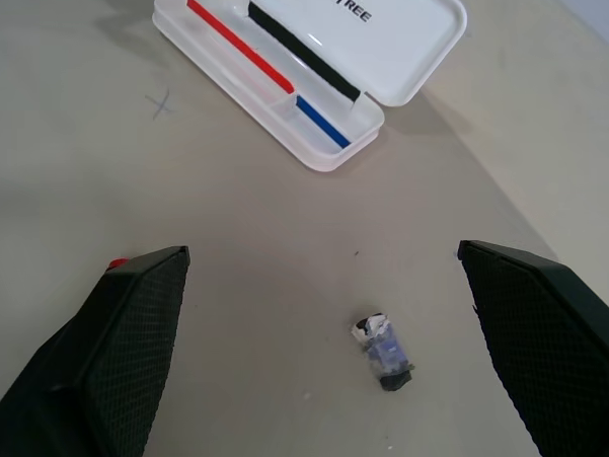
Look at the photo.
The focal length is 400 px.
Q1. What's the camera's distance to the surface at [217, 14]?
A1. Approximately 30.6 centimeters.

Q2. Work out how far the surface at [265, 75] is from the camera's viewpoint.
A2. Its depth is about 29.7 centimeters.

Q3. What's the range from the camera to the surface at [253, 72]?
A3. The depth is 29.5 centimeters.

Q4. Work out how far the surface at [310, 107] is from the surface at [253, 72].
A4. Around 5.0 centimeters.

